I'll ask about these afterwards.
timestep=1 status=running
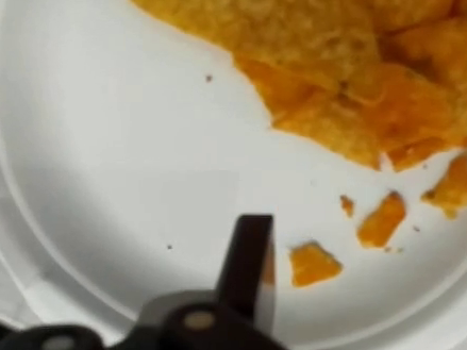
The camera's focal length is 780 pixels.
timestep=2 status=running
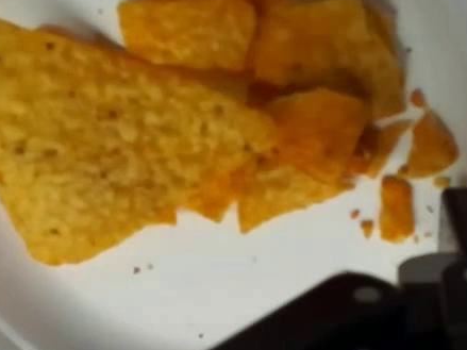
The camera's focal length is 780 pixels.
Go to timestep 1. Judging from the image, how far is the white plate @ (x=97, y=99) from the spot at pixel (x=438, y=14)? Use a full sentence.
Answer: A straight line from the white plate @ (x=97, y=99) to the spot at pixel (x=438, y=14) would be 8.5 cm long.
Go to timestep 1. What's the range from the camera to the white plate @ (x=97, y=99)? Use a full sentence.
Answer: Along the camera's viewing axis, the white plate @ (x=97, y=99) is 19.7 cm out.
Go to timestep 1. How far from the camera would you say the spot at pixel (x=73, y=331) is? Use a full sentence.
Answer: The spot at pixel (x=73, y=331) has a depth from the camera of 11.3 cm.
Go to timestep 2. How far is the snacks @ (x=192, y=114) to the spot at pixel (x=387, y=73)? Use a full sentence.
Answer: Going straight from the snacks @ (x=192, y=114) to the spot at pixel (x=387, y=73) covers 4.2 cm.
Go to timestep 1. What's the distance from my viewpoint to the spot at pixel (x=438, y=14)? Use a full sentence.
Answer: The spot at pixel (x=438, y=14) lies at roughly 17.8 cm from the camera.
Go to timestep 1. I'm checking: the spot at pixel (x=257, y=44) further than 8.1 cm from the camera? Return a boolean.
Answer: true
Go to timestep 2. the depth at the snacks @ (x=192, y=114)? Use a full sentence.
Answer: The distance from the camera to the snacks @ (x=192, y=114) is 16.8 cm.
